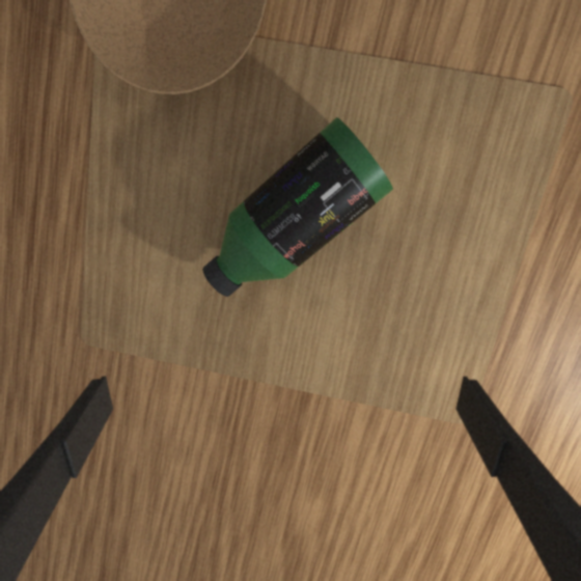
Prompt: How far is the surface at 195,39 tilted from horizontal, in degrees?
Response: 0

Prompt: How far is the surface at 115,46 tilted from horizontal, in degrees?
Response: 44

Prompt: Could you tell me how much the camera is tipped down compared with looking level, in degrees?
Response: 75

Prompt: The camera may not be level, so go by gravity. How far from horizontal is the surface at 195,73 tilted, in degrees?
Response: 43

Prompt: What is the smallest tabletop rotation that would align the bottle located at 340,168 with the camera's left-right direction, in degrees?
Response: 40

